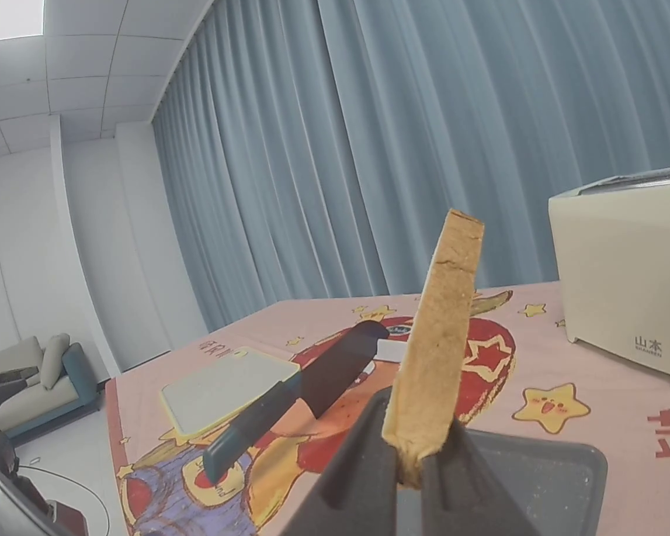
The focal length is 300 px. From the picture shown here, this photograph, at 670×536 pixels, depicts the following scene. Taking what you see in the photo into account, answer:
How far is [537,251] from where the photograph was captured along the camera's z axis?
0.795 meters

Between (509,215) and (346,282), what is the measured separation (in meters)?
0.824

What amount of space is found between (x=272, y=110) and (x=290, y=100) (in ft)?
0.575

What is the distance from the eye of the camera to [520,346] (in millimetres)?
291

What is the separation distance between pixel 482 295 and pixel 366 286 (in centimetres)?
90.9

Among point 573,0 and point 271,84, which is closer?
point 573,0

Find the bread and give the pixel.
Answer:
[434, 334]

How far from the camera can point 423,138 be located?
1.002m

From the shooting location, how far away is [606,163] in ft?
1.867

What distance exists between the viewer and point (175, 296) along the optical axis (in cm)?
346.9

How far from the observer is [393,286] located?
124.0 centimetres

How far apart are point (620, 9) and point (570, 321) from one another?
88.7 cm

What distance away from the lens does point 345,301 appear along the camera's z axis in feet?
2.479

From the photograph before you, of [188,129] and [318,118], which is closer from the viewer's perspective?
[318,118]

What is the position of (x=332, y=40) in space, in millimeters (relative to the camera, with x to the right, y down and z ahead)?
(-58, -967, 1111)

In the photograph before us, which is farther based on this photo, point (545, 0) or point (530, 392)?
point (545, 0)

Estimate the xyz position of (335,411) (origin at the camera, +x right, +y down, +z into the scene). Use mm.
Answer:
(-5, 156, 322)

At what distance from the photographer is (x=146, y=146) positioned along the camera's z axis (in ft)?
10.961
